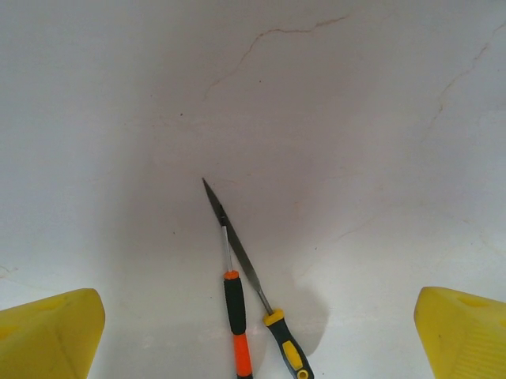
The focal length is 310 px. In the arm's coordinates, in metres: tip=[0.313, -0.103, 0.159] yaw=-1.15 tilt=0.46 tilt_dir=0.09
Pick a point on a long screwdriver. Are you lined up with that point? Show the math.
Long screwdriver: pixel (294, 357)
Going straight down, the gripper lands at: (228, 233)
Offset right in the picture ≈ 0.046 m
Offset up in the picture ≈ -0.092 m
Picture right, in the arm's axes = (cos(yaw), sin(yaw)) = (cos(-1.15), sin(-1.15)) = (0.408, -0.913)
Picture up, in the arm's axes = (-sin(yaw), cos(yaw)) = (0.913, 0.408)
Move = offset right · picture right + offset up · picture up = 0.046 · (0.408, -0.913) + (-0.092) · (0.913, 0.408) = (-0.065, -0.080) m
New position = tip + move = (0.313, -0.103) + (-0.065, -0.080) = (0.248, -0.183) m
Length of the move = √((-0.065)² + (-0.080)²) = 0.103 m
Lined up (within 0.02 m)? 0.103 ≥ 0.02, so no
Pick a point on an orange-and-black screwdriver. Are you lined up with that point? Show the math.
Orange-and-black screwdriver: pixel (234, 296)
Going straight down, the gripper lands at: (228, 233)
Offset right in the picture ≈ 0.003 m
Offset up in the picture ≈ -0.045 m
Picture right, in the arm's axes = (cos(yaw), sin(yaw)) = (cos(-1.15), sin(-1.15)) = (0.408, -0.913)
Picture up, in the arm's axes = (-sin(yaw), cos(yaw)) = (0.913, 0.408)
Move = offset right · picture right + offset up · picture up = 0.003 · (0.408, -0.913) + (-0.045) · (0.913, 0.408) = (-0.040, -0.021) m
New position = tip + move = (0.313, -0.103) + (-0.040, -0.021) = (0.273, -0.124) m
Length of the move = √((-0.040)² + (-0.021)²) = 0.045 m
Lined up (within 0.02 m)? 0.045 ≥ 0.02, so no
